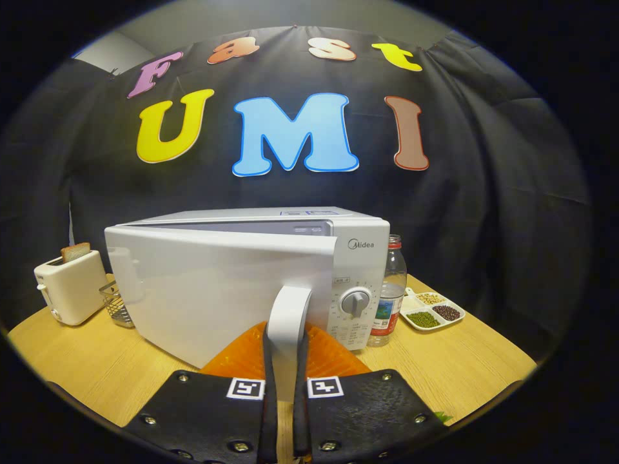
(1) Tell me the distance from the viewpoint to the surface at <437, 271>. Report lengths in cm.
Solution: about 63.0 cm
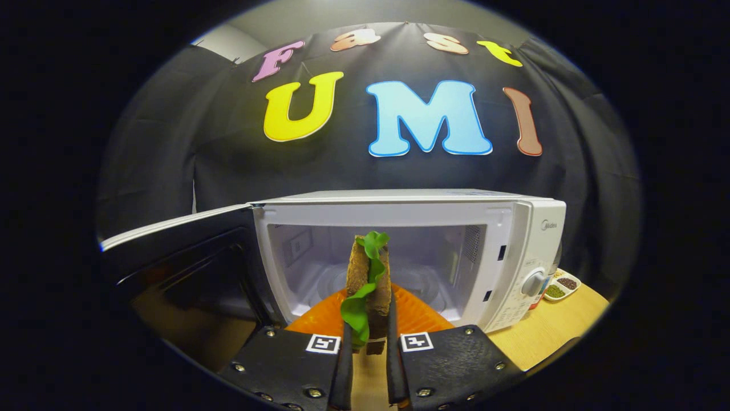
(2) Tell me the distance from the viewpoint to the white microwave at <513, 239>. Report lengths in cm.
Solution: about 16.0 cm
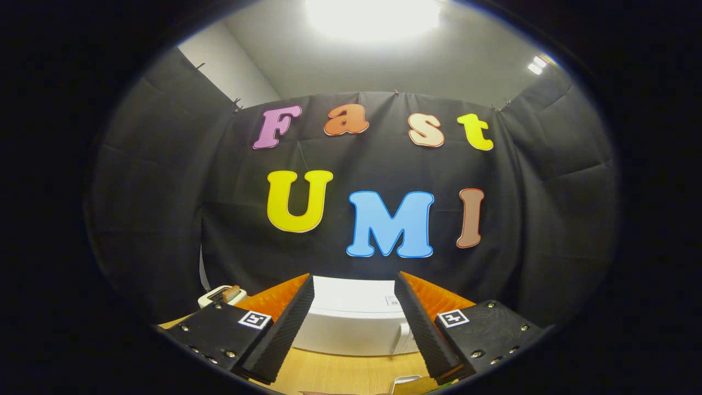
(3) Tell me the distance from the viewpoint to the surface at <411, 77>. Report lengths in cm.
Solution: about 151.8 cm
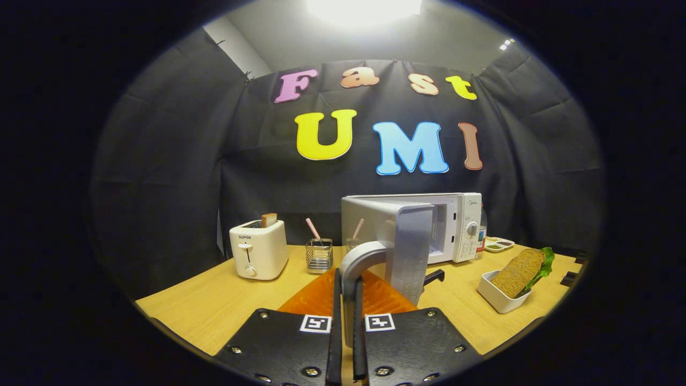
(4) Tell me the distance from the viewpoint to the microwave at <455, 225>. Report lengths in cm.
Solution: about 43.3 cm
